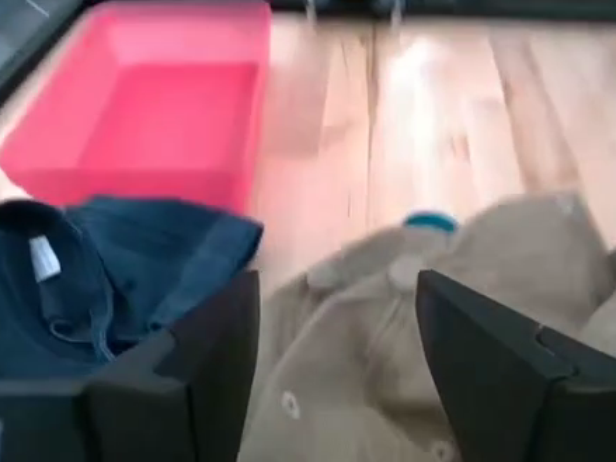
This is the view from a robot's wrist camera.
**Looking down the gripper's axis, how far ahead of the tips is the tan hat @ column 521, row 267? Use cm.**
6.4 centimetres

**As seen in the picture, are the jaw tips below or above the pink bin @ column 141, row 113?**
Below

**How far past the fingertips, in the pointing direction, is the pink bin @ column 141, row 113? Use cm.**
37.8 centimetres

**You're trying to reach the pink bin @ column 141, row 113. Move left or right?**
Left

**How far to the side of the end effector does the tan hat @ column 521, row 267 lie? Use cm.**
Right: 7.7 centimetres

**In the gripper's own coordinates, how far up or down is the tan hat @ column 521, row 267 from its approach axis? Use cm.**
Down: 2.5 centimetres

